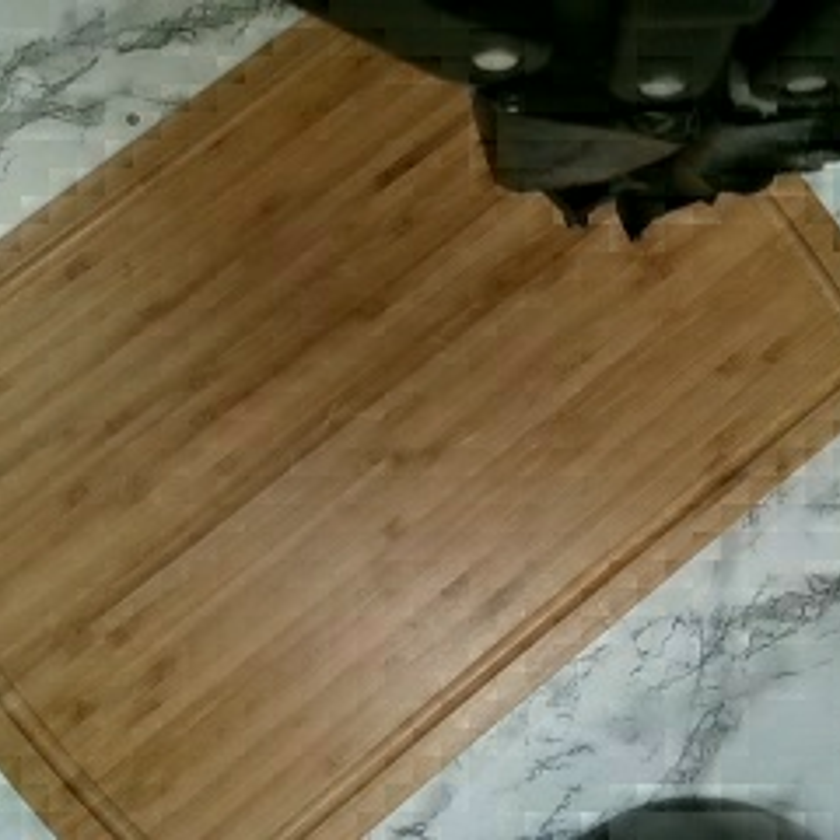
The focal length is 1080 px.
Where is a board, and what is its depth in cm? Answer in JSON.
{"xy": [323, 474], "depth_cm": 45.8}
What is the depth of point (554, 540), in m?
0.456
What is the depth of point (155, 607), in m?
0.451
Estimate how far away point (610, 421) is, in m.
0.463
